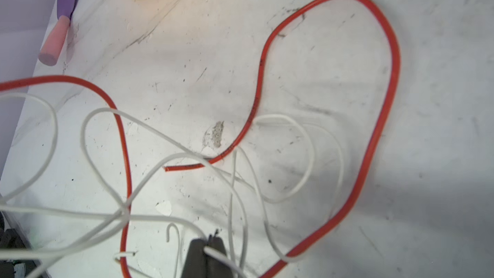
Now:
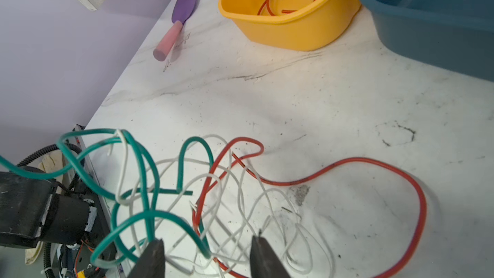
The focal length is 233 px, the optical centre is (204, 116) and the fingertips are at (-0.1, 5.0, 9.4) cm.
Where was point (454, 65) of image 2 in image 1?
out of view
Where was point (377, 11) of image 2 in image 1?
out of view
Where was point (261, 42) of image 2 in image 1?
out of view
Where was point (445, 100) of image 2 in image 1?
out of view
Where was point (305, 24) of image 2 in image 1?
out of view
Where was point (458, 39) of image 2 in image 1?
out of view
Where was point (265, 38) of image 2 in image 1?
out of view
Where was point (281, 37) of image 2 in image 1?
out of view
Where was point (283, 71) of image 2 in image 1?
[170, 15]
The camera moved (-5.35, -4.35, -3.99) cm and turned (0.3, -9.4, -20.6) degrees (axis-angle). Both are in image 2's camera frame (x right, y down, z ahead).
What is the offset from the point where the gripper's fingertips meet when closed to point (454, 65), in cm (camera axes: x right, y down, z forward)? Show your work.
In image 1: out of view, so can't triangulate
Depth ≈ 16.5 cm
Right of the camera ≈ 17.7 cm
Down from the camera ≈ -3.4 cm
From the fingertips = (right, down, depth) - fingertips = (17.7, -3.4, 16.5) - (-0.1, 5.0, 9.4) = (17.8, -8.4, 7.1) cm
Between the fingers? no
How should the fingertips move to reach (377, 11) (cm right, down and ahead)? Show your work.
In image 1: out of view, so can't triangulate
Depth ≈ 16.5 cm
Right of the camera ≈ 12.3 cm
Down from the camera ≈ -7.0 cm
From the fingertips = (right, down, depth) - fingertips = (12.3, -7.0, 16.5) - (-0.1, 5.0, 9.4) = (12.4, -12.0, 7.1) cm
Between the fingers? no
